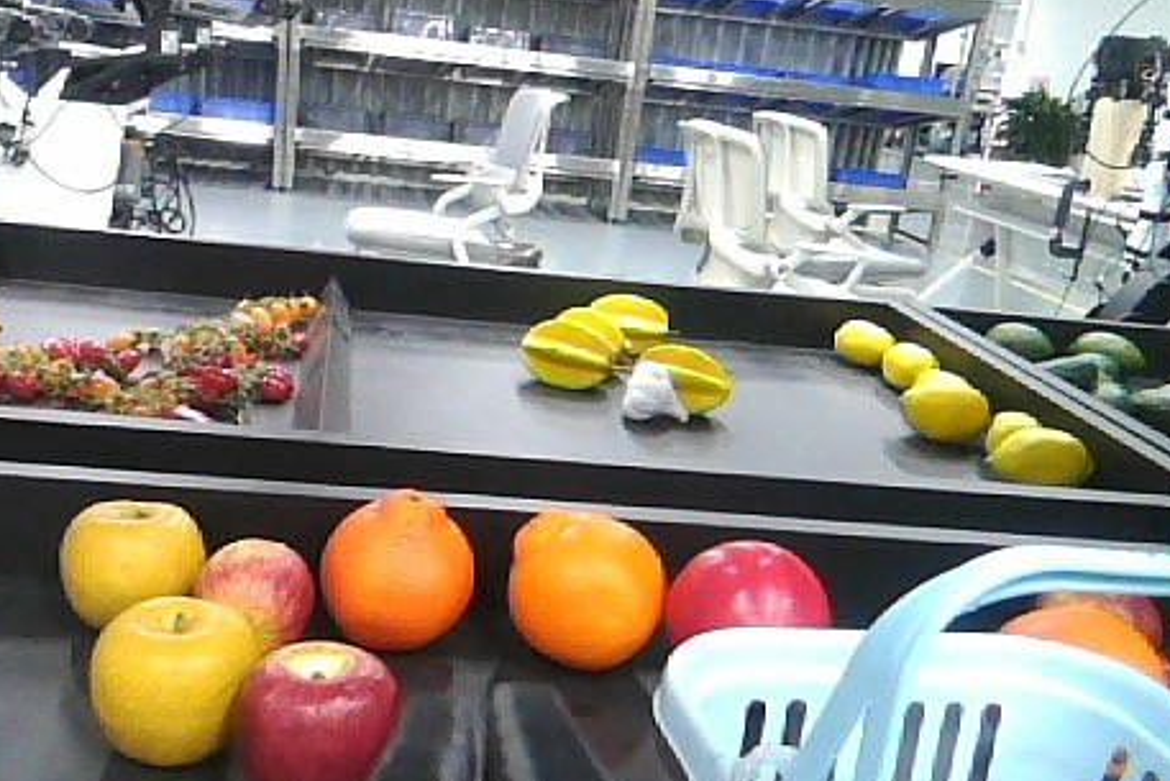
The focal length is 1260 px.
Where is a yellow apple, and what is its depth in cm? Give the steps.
Pixel: (131, 551)
Edges: (62, 579), (196, 526)
Span in the image = sqrt((196 - 62)^2 + (579 - 526)^2) = 144 px
Actual span: about 7.8 cm
Depth = focal length * actual span / span in the image = 1260 * 7.8 / 144 = 68.2 cm
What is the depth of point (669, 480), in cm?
92.0
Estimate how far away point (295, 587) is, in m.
0.706
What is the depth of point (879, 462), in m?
1.208
